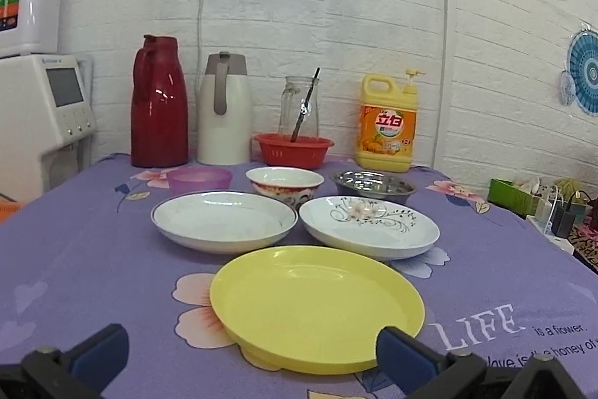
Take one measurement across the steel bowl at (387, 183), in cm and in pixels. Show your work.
True size ≈ 13.9 cm
Edge pixels: (331, 178), (414, 192)
Apparent size = √((414 − 331)² + (192 − 178)²) = 84 px
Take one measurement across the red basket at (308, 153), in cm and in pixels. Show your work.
True size ≈ 14.7 cm
Edge pixels: (260, 148), (326, 154)
Apparent size = √((326 − 260)² + (154 − 148)²) = 66 px
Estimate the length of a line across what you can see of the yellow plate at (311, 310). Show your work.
True size ≈ 17.4 cm
Edge pixels: (210, 296), (422, 324)
Apparent size = √((422 − 210)² + (324 − 296)²) = 214 px
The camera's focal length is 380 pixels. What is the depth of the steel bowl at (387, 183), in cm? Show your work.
Distance = focal length × true size ÷ apparent size = 380 × 13.9 ÷ 84 = 62.9 cm
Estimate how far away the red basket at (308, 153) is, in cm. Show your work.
Distance = focal length × true size ÷ apparent size = 380 × 14.7 ÷ 66 = 84.6 cm
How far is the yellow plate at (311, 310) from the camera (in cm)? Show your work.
Distance = focal length × true size ÷ apparent size = 380 × 17.4 ÷ 214 = 30.9 cm
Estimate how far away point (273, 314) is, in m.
0.312
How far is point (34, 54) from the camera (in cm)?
68.9
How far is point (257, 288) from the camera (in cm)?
34.8
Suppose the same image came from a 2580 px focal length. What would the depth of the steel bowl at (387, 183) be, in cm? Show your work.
Distance = focal length × true size ÷ apparent size = 2580 × 13.9 ÷ 84 = 426.9 cm
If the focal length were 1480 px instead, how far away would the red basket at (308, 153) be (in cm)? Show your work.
Distance = focal length × true size ÷ apparent size = 1480 × 14.7 ÷ 66 = 329.6 cm
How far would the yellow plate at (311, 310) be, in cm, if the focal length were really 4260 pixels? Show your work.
Distance = focal length × true size ÷ apparent size = 4260 × 17.4 ÷ 214 = 346.4 cm
